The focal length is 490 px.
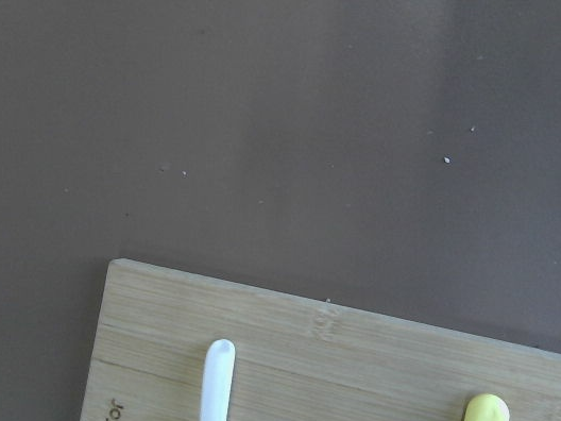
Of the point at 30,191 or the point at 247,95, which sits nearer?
the point at 247,95

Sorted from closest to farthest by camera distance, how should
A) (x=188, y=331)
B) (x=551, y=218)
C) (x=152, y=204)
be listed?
1. (x=551, y=218)
2. (x=188, y=331)
3. (x=152, y=204)

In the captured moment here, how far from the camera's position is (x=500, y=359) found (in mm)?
268

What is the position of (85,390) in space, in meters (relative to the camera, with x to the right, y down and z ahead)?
(-0.125, 0.116, 0.321)

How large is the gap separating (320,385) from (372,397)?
30mm

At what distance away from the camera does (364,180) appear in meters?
0.303

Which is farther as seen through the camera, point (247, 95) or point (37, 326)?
point (37, 326)

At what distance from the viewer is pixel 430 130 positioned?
295 millimetres

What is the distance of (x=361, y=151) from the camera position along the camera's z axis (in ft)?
0.996

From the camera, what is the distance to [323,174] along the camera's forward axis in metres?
0.309

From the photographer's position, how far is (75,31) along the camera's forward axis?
0.350 meters

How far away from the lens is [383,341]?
281mm

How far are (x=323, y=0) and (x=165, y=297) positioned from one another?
0.213m

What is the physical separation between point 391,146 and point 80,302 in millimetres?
234

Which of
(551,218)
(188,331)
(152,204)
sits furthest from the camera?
(152,204)

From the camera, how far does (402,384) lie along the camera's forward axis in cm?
27.8

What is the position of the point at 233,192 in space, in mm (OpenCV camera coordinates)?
(-31, -11, 321)

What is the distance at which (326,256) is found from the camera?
0.306 meters

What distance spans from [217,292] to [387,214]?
0.377 feet

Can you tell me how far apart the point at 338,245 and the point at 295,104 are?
0.093 metres

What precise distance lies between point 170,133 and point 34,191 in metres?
0.110

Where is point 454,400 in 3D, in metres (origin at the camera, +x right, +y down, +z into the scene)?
(0.096, 0.105, 0.272)

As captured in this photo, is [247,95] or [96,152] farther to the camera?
[96,152]
